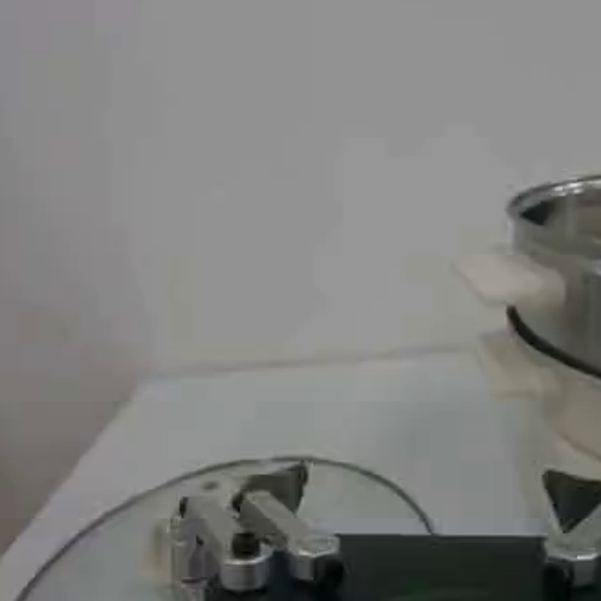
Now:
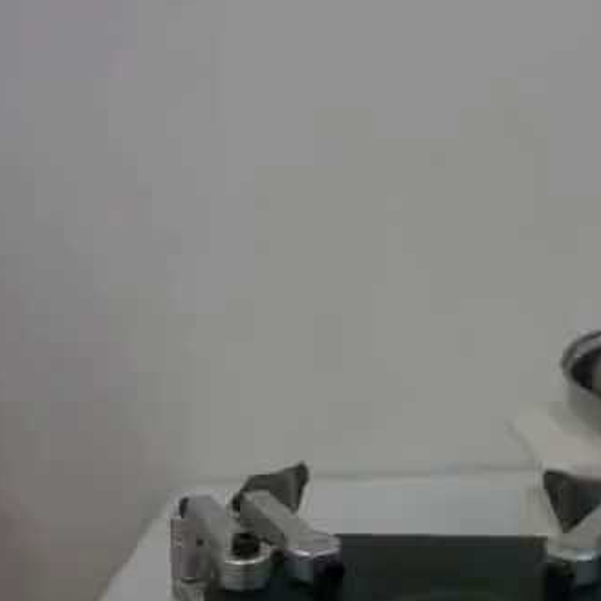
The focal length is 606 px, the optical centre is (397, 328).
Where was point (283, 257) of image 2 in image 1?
[226, 138]
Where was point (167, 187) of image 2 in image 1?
[95, 64]
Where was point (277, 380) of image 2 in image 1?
[231, 270]
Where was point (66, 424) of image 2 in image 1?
[16, 327]
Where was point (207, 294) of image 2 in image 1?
[150, 181]
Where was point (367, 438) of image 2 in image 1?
[327, 327]
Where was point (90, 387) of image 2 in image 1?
[36, 287]
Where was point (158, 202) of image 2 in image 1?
[87, 81]
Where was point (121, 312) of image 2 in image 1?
[60, 205]
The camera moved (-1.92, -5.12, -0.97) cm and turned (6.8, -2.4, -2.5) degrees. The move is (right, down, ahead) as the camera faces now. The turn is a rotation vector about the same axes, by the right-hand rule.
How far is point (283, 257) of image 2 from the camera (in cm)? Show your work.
Same point in image 1: (226, 138)
Lens distortion: small
Without the rotation = (226, 138) rotated by (-6.8, 2.4, 2.5) degrees = (264, 210)
Parallax in y = 210 − 257 = -47 px
Pixels from centre = 210 − 328 = -118 px
Depth = (focal length × move down − pixels from centre × move ahead) / parallax = (606 × (-5.12) − (-118) × (-0.97)) / (-47) = (-3102.72 − 114.46) / (-47) = -3217.18 / (-47) = 68.5 cm
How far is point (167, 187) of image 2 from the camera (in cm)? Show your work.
Same point in image 1: (95, 64)
Lens distortion: small
Without the rotation = (95, 64) rotated by (-6.8, 2.4, 2.5) degrees = (148, 138)
Parallax in y = 138 − 187 = -49 px
Pixels from centre = 138 − 328 = -190 px
Depth = (focal length × move down − pixels from centre × move ahead) / parallax = (606 × (-5.12) − (-190) × (-0.97)) / (-49) = (-3102.72 − 184.3) / (-49) = -3287.02 / (-49) = 67.1 cm
